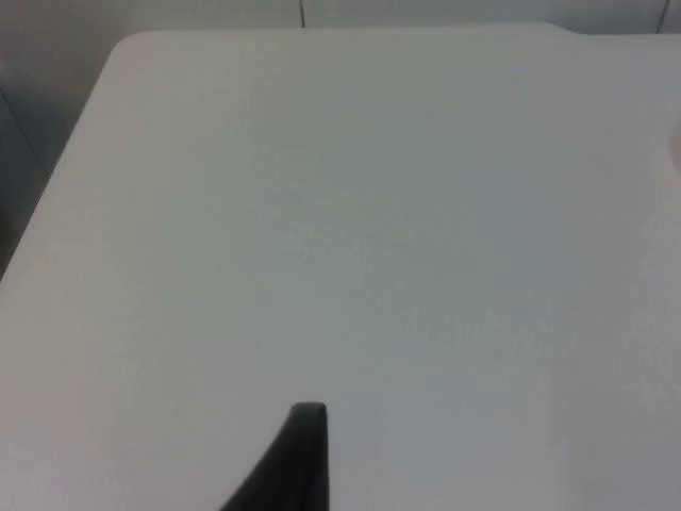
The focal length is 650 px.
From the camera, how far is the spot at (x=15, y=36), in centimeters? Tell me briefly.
The distance from the camera to the spot at (x=15, y=36) is 74.9cm.
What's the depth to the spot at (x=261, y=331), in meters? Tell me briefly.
Along the camera's viewing axis, the spot at (x=261, y=331) is 0.471m out.
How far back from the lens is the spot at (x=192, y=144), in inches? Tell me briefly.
From the viewpoint of this photo, the spot at (x=192, y=144) is 24.3in away.
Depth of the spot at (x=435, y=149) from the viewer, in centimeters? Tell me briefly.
From the viewpoint of this photo, the spot at (x=435, y=149) is 59.9cm away.
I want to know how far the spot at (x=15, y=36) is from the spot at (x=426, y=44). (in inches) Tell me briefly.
As the crow flies, the spot at (x=15, y=36) to the spot at (x=426, y=44) is 18.3in.
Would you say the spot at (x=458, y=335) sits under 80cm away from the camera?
Yes.
